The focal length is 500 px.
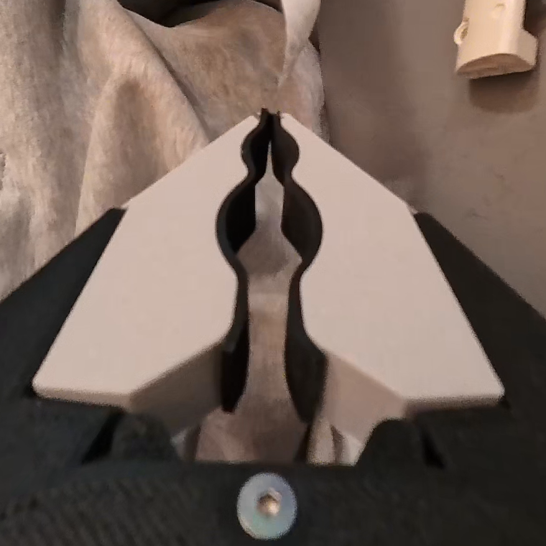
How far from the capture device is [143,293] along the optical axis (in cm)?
8.0

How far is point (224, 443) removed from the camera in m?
0.23

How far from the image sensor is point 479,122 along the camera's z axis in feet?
0.49

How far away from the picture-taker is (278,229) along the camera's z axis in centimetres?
21.0

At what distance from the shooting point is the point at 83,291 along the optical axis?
0.264 feet

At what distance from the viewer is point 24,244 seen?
23.1cm

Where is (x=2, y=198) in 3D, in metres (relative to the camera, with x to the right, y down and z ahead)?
(-0.124, -0.037, 0.228)

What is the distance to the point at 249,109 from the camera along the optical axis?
0.750 ft

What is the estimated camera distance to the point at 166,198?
9.7 cm

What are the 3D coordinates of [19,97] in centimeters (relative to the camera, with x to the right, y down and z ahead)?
(-12.1, -8.5, 22.6)

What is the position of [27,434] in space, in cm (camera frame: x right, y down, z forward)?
(-2.9, 1.8, 6.5)

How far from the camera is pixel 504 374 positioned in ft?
0.23
